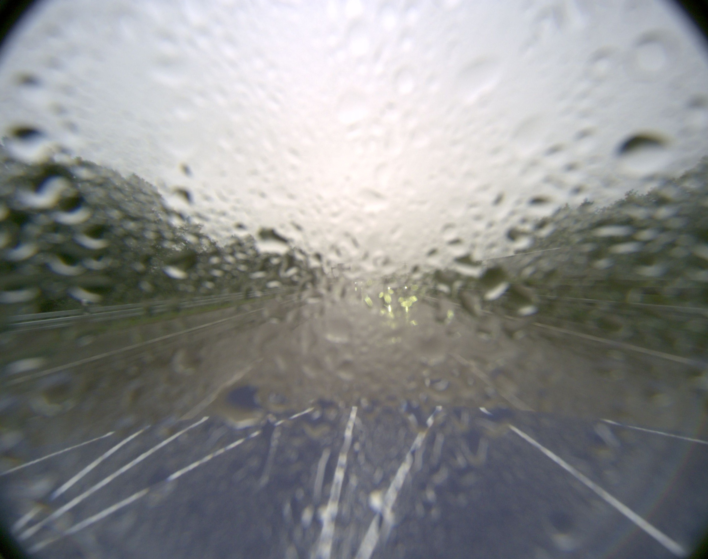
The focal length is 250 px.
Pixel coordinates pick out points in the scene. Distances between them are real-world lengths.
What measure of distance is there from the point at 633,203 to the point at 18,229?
6560 centimetres

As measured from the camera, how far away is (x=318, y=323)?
9506 millimetres

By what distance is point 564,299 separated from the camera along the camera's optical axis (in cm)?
867

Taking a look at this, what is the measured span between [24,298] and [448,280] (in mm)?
35880

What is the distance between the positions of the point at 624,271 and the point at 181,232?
182 feet

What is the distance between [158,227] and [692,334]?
35960 mm

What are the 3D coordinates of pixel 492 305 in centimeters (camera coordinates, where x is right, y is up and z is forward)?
(668, -110, 1210)

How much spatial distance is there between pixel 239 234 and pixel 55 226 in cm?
2956

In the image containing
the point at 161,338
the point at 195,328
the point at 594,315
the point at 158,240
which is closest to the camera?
the point at 594,315

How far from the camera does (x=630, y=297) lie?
249 inches

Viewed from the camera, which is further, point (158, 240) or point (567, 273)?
point (158, 240)

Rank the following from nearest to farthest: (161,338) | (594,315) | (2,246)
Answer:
(594,315)
(161,338)
(2,246)

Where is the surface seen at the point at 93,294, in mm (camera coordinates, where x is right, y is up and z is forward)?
(-24869, -1123, 23609)

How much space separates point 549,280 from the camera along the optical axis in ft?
37.7

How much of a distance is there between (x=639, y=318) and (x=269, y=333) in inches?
391

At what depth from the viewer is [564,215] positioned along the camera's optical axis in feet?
154

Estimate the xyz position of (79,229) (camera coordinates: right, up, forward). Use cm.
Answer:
(-2143, 404, 1927)

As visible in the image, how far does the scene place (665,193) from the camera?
3094 cm

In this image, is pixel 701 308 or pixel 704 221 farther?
pixel 704 221

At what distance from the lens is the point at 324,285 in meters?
65.5

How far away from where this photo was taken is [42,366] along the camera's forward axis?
18.3 feet

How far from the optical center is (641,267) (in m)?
26.1

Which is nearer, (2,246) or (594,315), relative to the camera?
(594,315)
